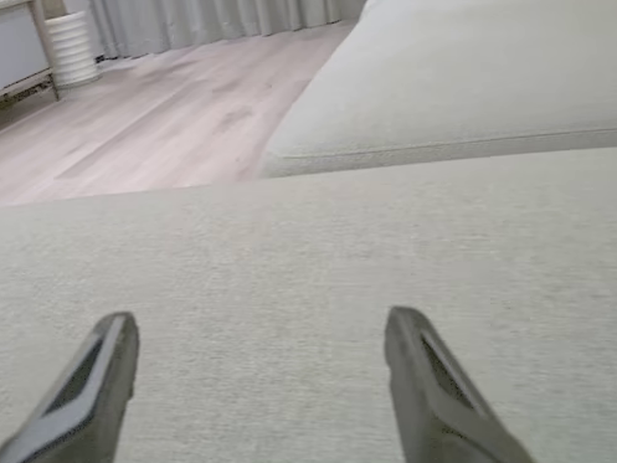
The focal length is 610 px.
Question: Which one's further back, point <155, 413> or point <114, 47>? Return JSON.
Answer: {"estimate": "point <114, 47>"}

Question: Tell me the distance from the viewpoint to point <289, 204>. Give it in meters. Return JSON.
Answer: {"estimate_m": 0.43}

Question: Point <29, 97>: more than 8 m from the lens or not? Return JSON.
Answer: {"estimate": false}

